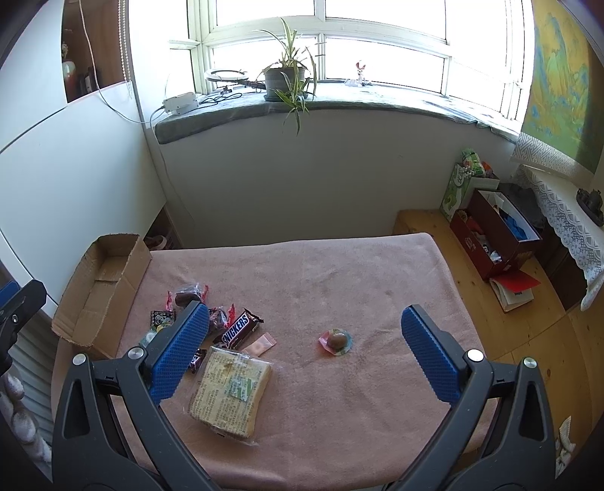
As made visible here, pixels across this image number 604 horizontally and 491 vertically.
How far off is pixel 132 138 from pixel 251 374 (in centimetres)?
77.7

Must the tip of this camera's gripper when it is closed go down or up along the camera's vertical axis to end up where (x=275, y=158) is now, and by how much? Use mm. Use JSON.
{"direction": "up", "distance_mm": 302}

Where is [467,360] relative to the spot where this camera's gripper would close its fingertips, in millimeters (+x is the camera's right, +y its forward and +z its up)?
(58, -70, -7)

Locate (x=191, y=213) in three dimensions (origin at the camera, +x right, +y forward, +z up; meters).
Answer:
(-0.452, 0.857, 0.100)

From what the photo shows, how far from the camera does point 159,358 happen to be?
2.50 inches

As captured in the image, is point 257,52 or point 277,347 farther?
point 257,52

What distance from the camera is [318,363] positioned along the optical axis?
275 millimetres

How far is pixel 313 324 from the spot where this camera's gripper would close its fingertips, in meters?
0.211

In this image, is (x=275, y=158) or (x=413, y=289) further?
(x=275, y=158)

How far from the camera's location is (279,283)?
1.235 feet

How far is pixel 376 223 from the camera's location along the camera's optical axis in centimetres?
95.1

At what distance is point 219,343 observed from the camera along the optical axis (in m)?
0.289

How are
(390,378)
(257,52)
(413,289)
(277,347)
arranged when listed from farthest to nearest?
(257,52) → (413,289) → (277,347) → (390,378)

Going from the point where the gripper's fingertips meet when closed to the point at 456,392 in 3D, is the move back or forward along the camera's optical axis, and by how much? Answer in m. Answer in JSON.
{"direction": "back", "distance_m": 0.076}

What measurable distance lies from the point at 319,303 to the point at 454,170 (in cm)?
81.1

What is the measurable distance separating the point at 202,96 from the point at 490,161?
4.803ft

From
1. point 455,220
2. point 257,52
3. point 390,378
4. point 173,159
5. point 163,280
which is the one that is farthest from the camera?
point 257,52

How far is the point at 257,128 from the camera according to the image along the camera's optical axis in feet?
2.174

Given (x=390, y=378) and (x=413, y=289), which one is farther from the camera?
(x=413, y=289)

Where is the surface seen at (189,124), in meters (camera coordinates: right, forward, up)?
(-0.375, 0.628, 0.373)

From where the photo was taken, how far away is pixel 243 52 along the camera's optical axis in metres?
1.019

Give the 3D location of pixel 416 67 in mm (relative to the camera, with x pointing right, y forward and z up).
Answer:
(733, 1074, 1121)

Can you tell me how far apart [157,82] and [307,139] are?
0.655m

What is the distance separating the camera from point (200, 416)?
0.623ft

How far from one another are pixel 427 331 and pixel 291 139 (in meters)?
0.716

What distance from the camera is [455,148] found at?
711 millimetres

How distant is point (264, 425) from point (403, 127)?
0.851 m
